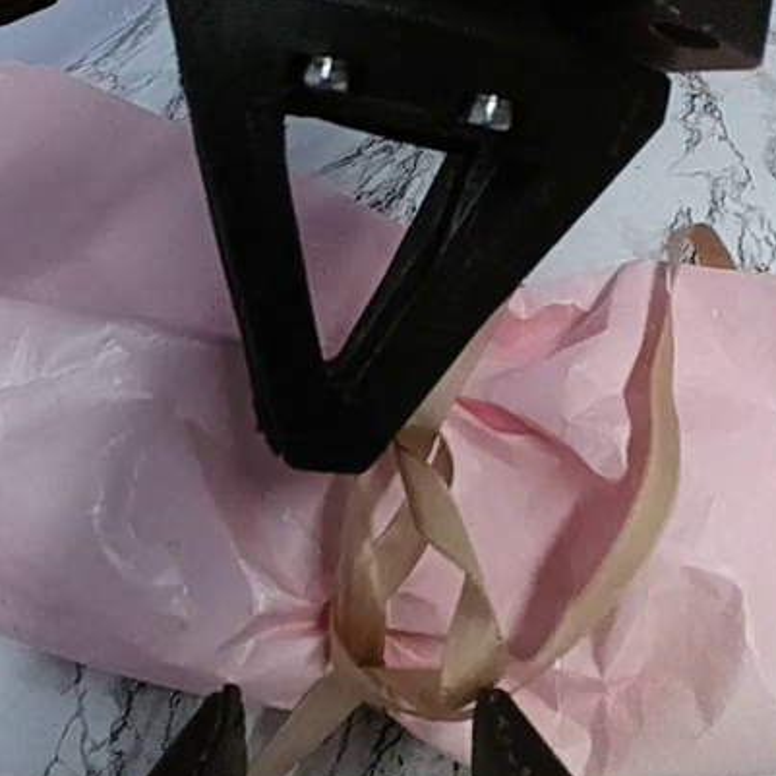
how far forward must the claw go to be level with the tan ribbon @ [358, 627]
Approx. 2.5 centimetres.
